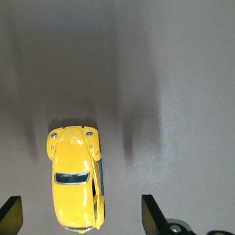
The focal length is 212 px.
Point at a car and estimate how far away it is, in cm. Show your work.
Pixel: (77, 178)
Edge pixels: (70, 126), (84, 232)
Span in pixels = √((84 − 70)² + (232 − 126)²) = 107 px
Real span ≈ 8.9 cm
Distance = focal length × real span ÷ span in pixels = 212 × 8.9 ÷ 107 = 17.6 cm
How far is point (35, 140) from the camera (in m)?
0.20
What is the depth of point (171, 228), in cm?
10.4
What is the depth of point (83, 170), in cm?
16.3
